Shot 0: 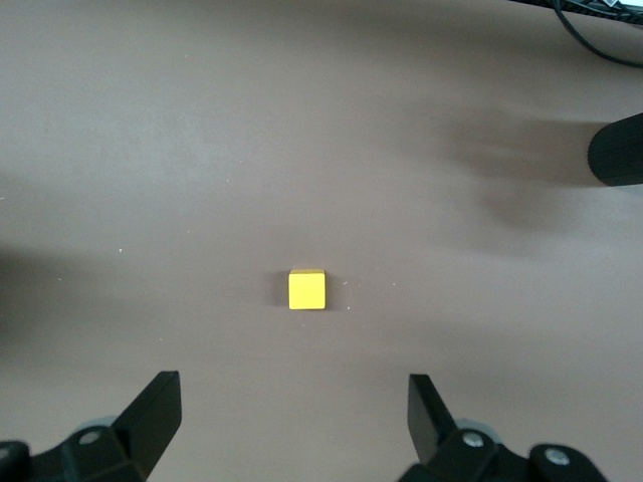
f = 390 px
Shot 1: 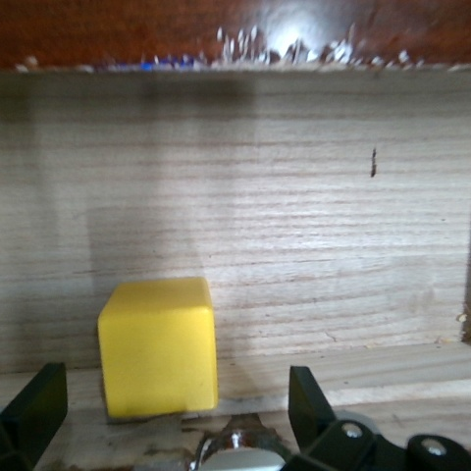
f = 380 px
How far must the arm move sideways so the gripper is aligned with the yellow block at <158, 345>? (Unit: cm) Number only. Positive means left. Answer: 0.9
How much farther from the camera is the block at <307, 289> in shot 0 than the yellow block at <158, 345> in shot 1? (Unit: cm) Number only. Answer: 38.4
